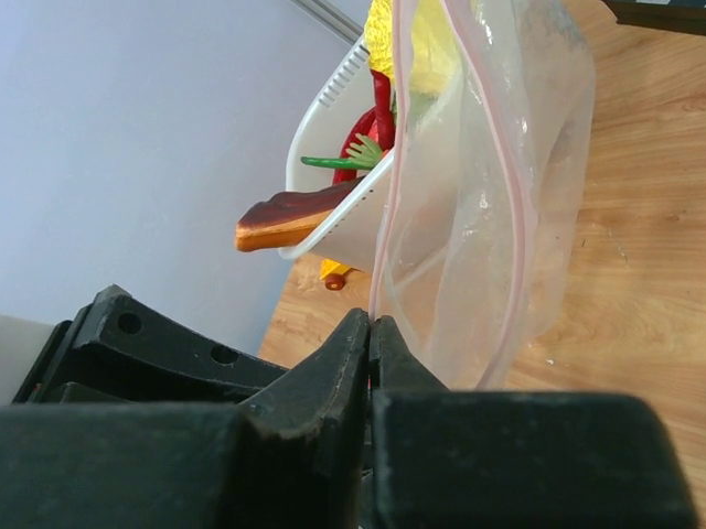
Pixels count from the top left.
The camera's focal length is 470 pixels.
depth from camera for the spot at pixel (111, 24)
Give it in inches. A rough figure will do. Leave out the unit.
32
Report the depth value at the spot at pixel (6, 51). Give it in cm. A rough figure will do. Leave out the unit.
76
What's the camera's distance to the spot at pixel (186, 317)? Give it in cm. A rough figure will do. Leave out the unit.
89
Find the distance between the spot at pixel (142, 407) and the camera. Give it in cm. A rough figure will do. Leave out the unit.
3
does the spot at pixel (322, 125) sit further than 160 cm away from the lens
no
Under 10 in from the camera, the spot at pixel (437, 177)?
yes
